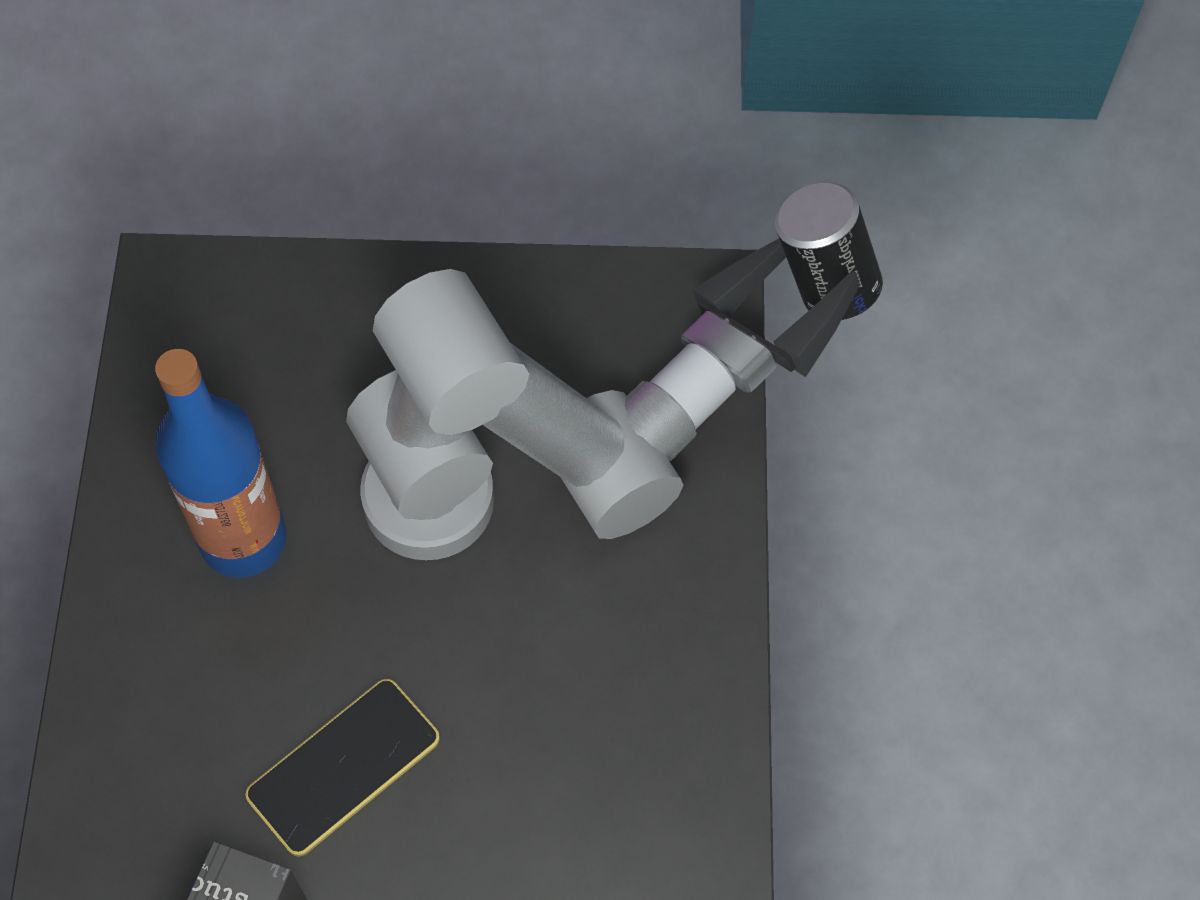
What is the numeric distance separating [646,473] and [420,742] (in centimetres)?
28.8

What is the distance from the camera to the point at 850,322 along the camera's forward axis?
255.3 cm

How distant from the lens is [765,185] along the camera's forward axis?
8.701ft

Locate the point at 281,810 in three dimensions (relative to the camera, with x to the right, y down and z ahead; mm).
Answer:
(-256, 290, 1520)

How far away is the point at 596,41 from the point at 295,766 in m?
1.514

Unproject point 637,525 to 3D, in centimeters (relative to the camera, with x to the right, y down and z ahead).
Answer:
(3.2, 6.5, 162.6)

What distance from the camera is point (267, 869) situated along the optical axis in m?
1.359

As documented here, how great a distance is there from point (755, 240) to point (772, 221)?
4.0 cm

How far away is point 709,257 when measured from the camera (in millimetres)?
1770

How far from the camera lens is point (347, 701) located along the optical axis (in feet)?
5.153

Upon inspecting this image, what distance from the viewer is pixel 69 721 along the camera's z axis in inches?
61.44

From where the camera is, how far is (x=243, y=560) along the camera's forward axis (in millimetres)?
1590

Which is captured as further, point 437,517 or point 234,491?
point 437,517

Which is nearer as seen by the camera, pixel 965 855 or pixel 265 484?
pixel 265 484

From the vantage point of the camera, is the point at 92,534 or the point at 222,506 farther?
the point at 92,534

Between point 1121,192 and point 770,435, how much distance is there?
638 mm

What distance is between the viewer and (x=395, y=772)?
1535 millimetres
